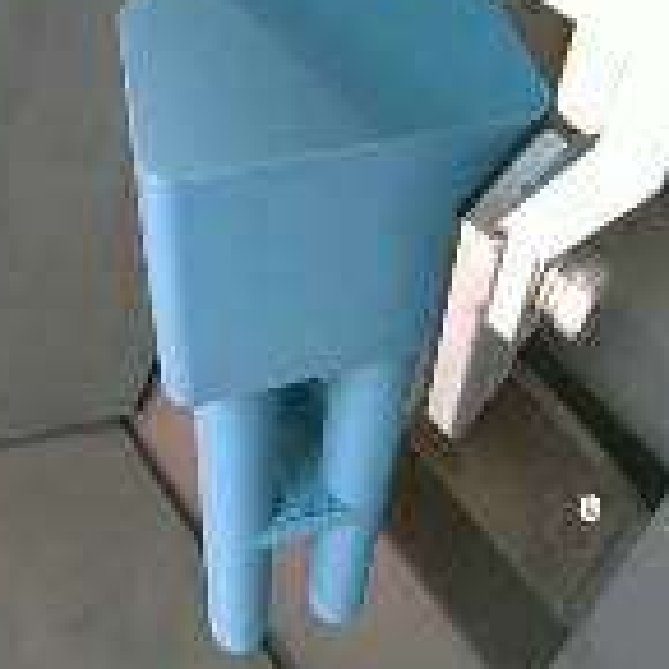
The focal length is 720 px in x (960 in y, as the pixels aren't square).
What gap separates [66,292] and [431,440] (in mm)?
265

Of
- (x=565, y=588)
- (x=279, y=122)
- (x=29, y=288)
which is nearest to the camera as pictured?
(x=279, y=122)

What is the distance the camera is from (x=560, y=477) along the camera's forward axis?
365 millimetres

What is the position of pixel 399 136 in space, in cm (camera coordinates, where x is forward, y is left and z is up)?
(11.2, -1.0, 2.3)

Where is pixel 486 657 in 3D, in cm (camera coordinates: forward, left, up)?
(35.4, -7.5, -12.0)

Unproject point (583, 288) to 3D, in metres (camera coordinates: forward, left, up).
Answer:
(0.099, -0.033, 0.005)

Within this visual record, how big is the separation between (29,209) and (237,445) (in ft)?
1.198

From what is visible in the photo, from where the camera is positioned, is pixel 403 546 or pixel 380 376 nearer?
pixel 380 376

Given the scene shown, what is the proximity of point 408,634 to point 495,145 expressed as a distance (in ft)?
1.104

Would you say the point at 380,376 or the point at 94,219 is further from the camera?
the point at 94,219

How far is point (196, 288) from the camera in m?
0.122

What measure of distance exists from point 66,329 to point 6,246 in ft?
0.191

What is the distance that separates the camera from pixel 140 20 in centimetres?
12.5

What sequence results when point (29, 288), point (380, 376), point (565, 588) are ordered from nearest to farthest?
1. point (380, 376)
2. point (565, 588)
3. point (29, 288)

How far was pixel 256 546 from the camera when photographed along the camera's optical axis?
0.189m

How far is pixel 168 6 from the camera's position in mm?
127

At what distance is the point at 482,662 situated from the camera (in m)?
0.356

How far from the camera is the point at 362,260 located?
126 mm

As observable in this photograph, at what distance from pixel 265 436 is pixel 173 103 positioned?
6.9 centimetres

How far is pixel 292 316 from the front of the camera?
0.434 feet

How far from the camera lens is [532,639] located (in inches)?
14.18

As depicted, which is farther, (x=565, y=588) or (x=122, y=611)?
(x=122, y=611)

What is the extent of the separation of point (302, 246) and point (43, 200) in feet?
1.311
